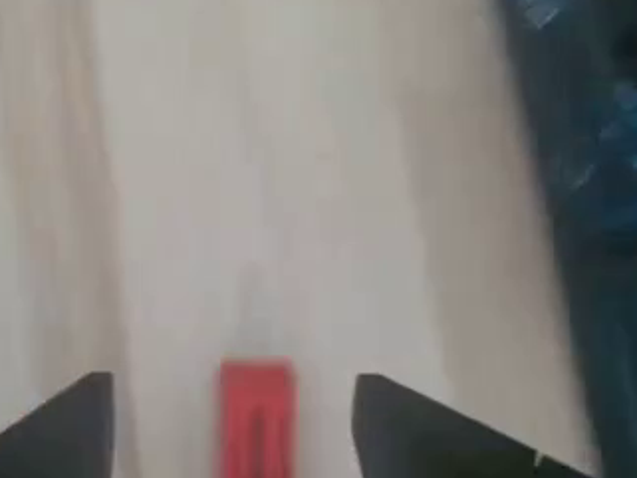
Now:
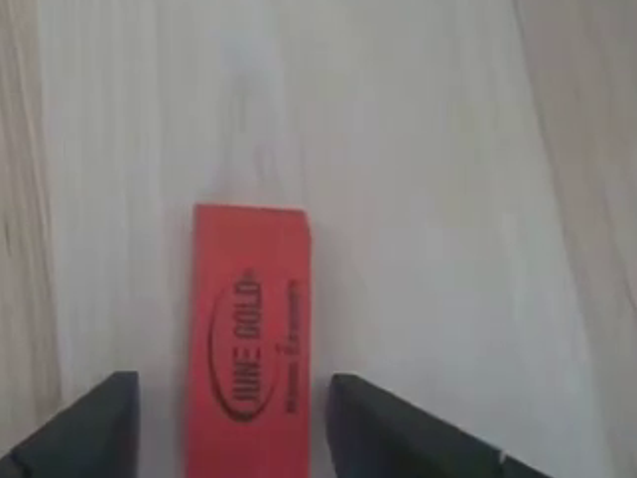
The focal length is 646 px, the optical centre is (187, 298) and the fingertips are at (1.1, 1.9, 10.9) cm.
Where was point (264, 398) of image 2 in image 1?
out of view
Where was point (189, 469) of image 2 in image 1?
out of view
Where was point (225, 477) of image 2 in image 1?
out of view
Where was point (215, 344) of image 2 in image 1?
[237, 454]
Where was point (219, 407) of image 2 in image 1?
out of view
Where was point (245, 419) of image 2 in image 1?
out of view
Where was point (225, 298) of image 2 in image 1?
[241, 424]
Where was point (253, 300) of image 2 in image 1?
[259, 429]
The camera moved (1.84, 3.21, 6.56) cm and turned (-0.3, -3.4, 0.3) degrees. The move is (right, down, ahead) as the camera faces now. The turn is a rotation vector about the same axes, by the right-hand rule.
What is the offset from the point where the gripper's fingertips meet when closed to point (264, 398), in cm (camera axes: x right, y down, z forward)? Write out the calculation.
Same point in image 1: out of view, so can't triangulate
Estimated depth ≈ 9.5 cm
Right of the camera = (x - centre x) × depth / focal length = (264 - 187) × 9.5 / 646 = 1.1 cm
Down from the camera = (y - centre y) × depth / focal length = (398 - 298) × 9.5 / 646 = 1.5 cm
From the fingertips = (right, down, depth) - fingertips = (1.1, 1.5, 9.5) - (1.1, 1.9, 10.9) = (0.0, -0.4, -1.4) cm
If I closed now, would that point be between the fingertips? yes
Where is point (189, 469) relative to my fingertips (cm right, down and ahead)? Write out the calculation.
Same point in image 1: out of view, so can't triangulate
Estimated depth ≈ 9.2 cm
Right of the camera = (x - centre x) × depth / focal length = (189 - 187) × 9.2 / 646 = 0.0 cm
Down from the camera = (y - centre y) × depth / focal length = (469 - 298) × 9.2 / 646 = 2.4 cm
From the fingertips = (right, down, depth) - fingertips = (0.0, 2.4, 9.2) - (1.1, 1.9, 10.9) = (-1.1, 0.5, -1.7) cm
If I closed now, would that point be between the fingertips? yes
